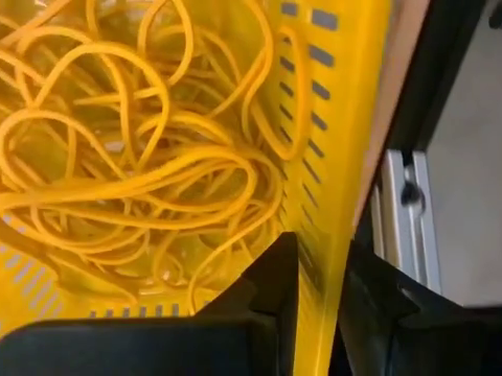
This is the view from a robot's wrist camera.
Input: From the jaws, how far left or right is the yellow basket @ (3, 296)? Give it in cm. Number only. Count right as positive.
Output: -12.7
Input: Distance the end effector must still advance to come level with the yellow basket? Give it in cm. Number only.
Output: 2.0
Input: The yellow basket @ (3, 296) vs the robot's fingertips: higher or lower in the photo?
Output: lower
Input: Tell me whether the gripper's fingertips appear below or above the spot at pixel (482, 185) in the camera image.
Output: below
